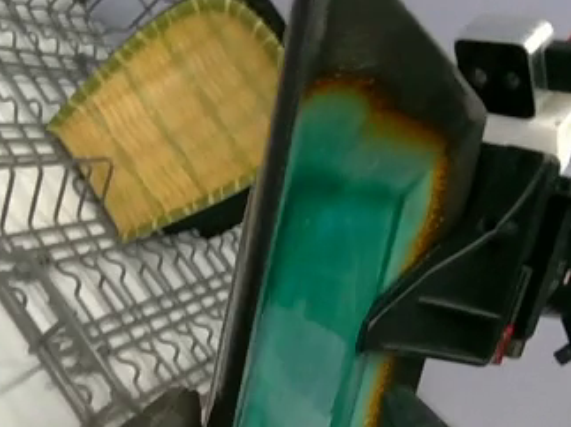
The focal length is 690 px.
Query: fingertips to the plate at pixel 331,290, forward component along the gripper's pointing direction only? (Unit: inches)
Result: 2.8
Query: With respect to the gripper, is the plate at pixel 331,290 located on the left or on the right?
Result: right
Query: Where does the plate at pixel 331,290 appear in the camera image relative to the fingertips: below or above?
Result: above
